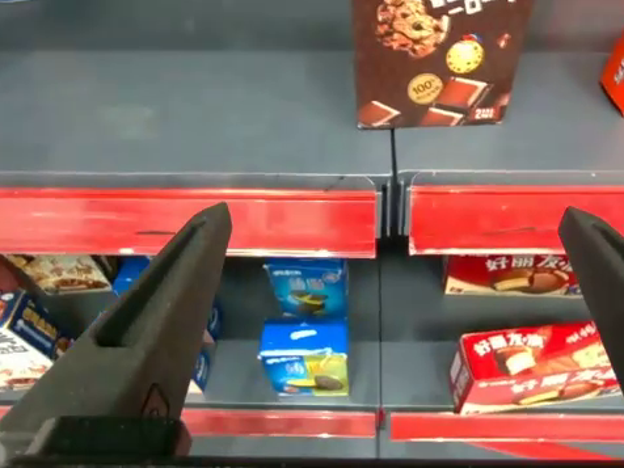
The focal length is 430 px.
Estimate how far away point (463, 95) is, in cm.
24.6
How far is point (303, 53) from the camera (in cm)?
32.8
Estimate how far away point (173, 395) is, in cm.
8.5
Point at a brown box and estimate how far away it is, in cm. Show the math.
Location: (438, 42)
Endpoints: (355, 62), (517, 62)
Size in pixels = 517 - 355 = 162 px
Physical size ≈ 8.7 cm
Distance = focal length × physical size / size in pixels = 430 × 8.7 / 162 = 23.1 cm
